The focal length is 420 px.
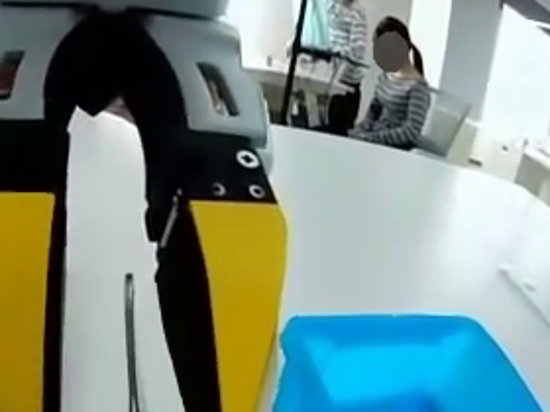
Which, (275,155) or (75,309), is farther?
(275,155)

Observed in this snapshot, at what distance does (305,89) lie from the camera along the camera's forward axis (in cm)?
228.1

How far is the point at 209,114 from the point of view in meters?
0.100

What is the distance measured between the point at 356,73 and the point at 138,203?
220.1cm

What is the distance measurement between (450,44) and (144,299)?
4275 mm

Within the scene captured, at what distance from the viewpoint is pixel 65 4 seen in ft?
0.358

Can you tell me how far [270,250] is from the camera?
0.083m

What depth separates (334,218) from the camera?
0.419 meters

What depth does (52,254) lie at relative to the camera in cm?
6.2

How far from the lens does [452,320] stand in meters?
0.198

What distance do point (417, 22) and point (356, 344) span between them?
4600 millimetres

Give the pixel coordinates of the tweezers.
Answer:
[132, 369]

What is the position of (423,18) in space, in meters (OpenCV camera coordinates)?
(1.686, -1.980, 3.897)

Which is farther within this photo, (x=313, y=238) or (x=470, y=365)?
(x=313, y=238)

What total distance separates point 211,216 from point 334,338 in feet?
0.362

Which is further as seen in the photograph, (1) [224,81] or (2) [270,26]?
(2) [270,26]

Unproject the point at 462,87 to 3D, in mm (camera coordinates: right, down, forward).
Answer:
(1998, -1256, 3870)

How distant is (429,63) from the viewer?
387.8 centimetres
